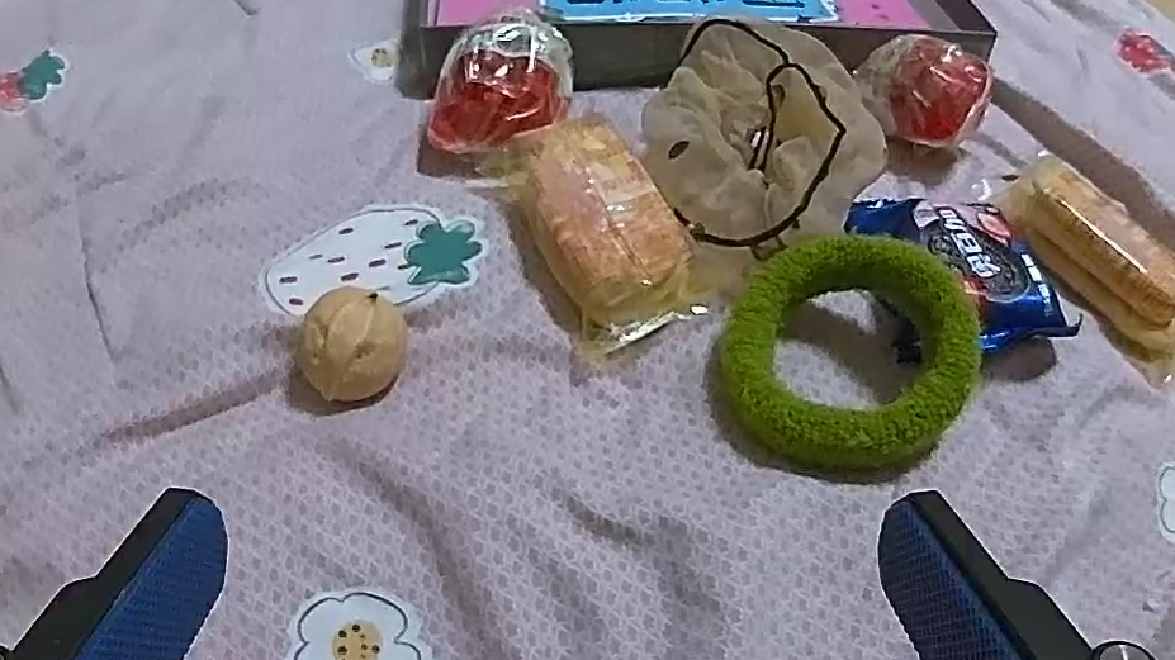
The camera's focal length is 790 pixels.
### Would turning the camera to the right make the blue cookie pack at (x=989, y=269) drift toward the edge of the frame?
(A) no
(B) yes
A

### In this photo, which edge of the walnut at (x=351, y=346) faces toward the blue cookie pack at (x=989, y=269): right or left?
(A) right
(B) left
A

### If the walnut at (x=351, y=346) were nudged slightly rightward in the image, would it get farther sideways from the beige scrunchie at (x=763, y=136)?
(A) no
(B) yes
A

